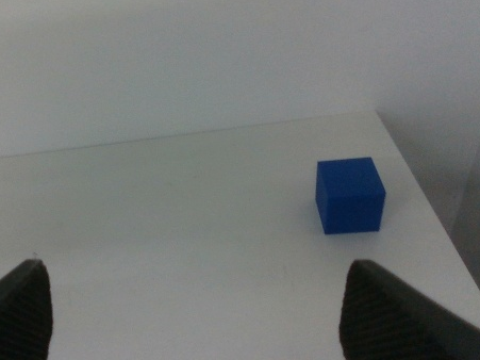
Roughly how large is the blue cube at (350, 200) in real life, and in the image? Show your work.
Actual size ≈ 7.1 cm
Edge pixels: (348, 159), (353, 233)
Size in the image = sqrt((353 - 348)^2 + (233 - 159)^2) = 74 px
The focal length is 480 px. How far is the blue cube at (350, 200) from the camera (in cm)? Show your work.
Depth = focal length * actual size / size in the image = 480 * 7.1 / 74 = 46.1 cm
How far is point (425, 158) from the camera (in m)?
0.662
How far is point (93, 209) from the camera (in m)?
0.552
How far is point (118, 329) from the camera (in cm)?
42.7
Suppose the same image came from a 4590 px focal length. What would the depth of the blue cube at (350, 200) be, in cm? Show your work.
Depth = focal length * actual size / size in the image = 4590 * 7.1 / 74 = 440.4 cm
